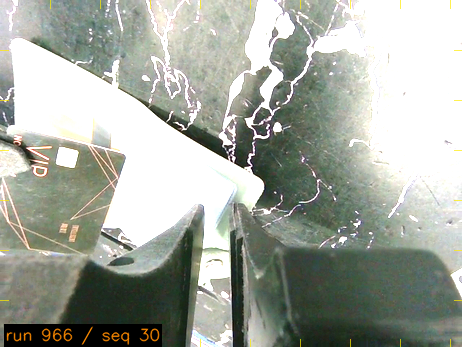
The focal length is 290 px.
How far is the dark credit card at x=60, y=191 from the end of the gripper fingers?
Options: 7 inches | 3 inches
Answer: 3 inches
